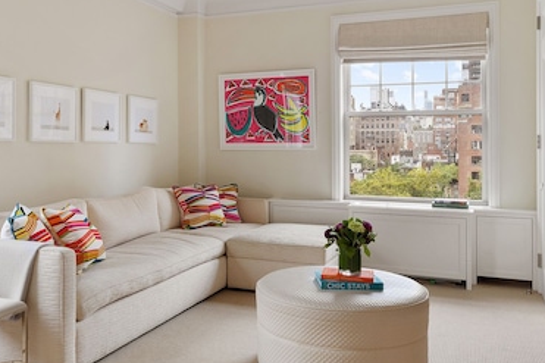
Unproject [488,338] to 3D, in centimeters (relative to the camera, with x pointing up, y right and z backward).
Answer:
(-96, 131, -359)

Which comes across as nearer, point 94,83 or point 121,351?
point 121,351

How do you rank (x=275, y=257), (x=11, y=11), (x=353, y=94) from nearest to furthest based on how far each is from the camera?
(x=11, y=11) < (x=275, y=257) < (x=353, y=94)

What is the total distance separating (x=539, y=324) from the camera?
3.91m

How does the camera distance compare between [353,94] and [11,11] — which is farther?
[353,94]

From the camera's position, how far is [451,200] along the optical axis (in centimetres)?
519

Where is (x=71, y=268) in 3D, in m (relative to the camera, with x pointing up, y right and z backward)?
(-0.43, -1.00, -2.72)

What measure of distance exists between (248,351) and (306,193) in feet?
8.29

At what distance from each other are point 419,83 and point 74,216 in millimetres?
3477

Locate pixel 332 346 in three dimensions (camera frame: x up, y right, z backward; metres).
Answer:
(-0.76, 0.27, -2.65)

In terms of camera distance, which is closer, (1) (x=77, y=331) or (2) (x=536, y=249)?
(1) (x=77, y=331)

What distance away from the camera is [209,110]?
586 centimetres

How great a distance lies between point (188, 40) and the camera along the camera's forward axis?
18.9 ft

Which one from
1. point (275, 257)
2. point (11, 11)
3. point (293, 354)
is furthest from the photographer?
point (275, 257)

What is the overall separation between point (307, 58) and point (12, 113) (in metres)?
2.90

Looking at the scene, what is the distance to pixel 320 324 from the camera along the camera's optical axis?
267 centimetres

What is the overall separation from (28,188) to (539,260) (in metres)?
4.01

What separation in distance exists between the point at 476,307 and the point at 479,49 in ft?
7.37

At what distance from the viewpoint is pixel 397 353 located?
2.69m

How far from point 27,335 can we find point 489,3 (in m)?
4.49

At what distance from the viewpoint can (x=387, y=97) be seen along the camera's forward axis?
17.8 ft

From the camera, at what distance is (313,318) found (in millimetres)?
2681

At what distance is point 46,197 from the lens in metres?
4.03
